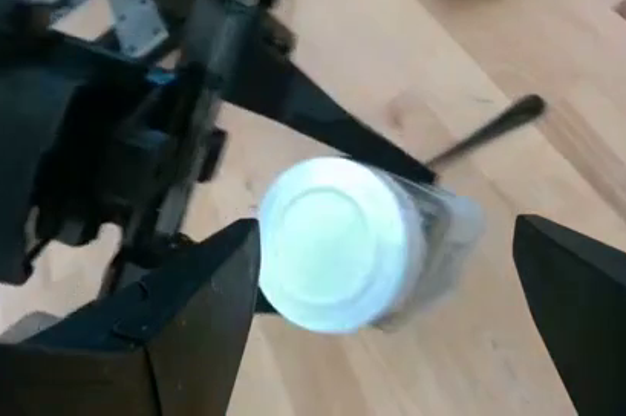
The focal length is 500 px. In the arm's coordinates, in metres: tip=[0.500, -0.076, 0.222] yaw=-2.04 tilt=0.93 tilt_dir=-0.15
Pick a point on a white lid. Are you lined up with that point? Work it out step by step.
White lid: pixel (334, 240)
Where the gripper would land, going straight down: (395, 243)
Error right in the picture ≈ -0.016 m
Error up in the picture ≈ 0.003 m
Picture right, in the arm's axes = (cos(yaw), sin(yaw)) = (cos(-2.04), sin(-2.04)) = (-0.452, -0.892)
Picture up, in the arm's axes = (-sin(yaw), cos(yaw)) = (0.892, -0.452)
Move = error right × picture right + error up × picture up = -0.016 × (-0.452, -0.892) + 0.003 × (0.892, -0.452) = (0.010, 0.013) m
Target = tip + move = (0.500, -0.076) + (0.010, 0.013) = (0.510, -0.063) m
Distance to move = √(0.010² + 0.013²) = 0.016 m
Lined up (within 0.02 m)? 0.016 < 0.02, so yes
